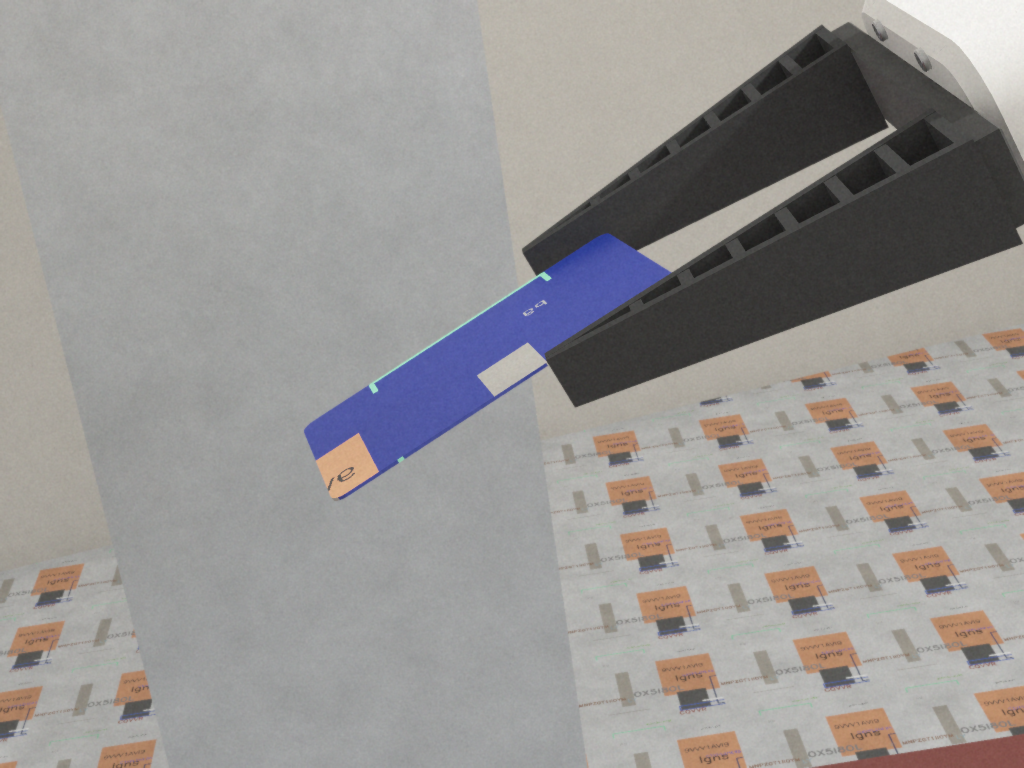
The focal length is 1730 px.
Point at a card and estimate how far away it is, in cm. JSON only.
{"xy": [473, 364], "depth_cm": 38.4}
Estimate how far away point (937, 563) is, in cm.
249.5
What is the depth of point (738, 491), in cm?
278.9
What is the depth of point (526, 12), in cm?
280.5
